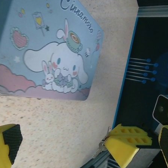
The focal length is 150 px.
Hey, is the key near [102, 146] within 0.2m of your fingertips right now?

yes

